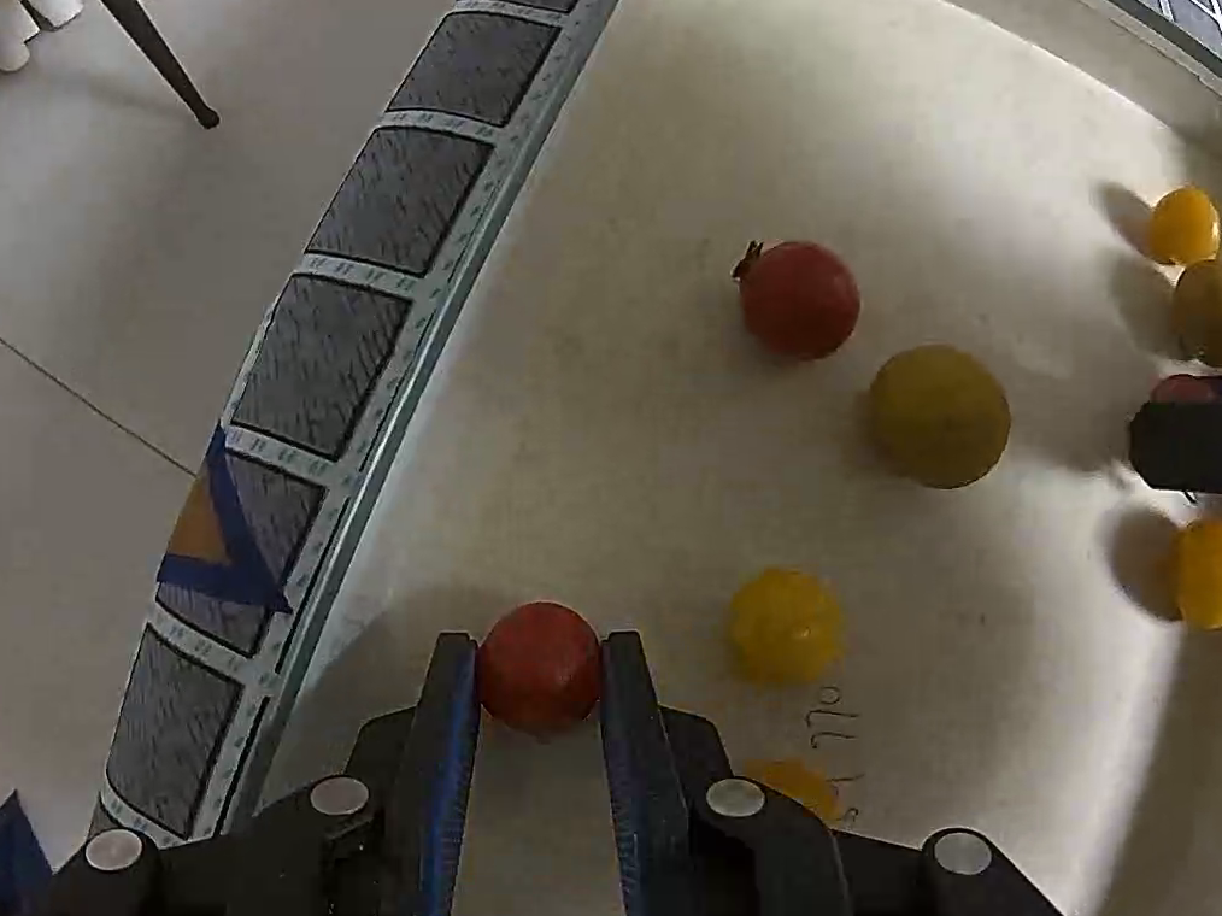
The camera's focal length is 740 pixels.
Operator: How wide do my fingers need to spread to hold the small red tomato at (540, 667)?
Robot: 1.9 centimeters
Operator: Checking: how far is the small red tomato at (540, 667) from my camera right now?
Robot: 10.9 centimeters
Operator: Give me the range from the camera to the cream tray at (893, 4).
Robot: 16.0 centimeters
